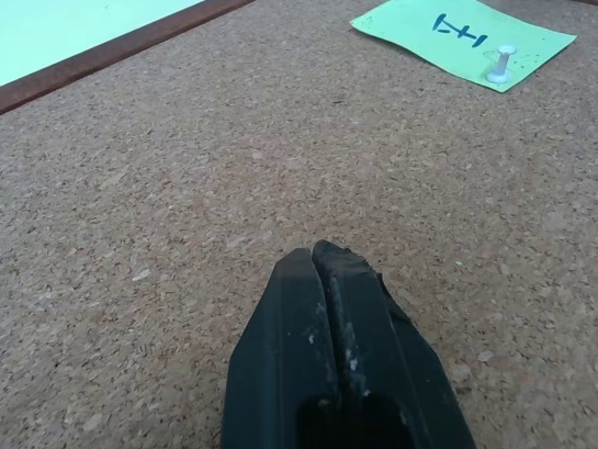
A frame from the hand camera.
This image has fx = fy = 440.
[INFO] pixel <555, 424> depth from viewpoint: 3.2 inches
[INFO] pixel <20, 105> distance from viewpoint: 6.4 inches
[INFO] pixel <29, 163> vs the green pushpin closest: Not in frame
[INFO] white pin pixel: <500, 59>
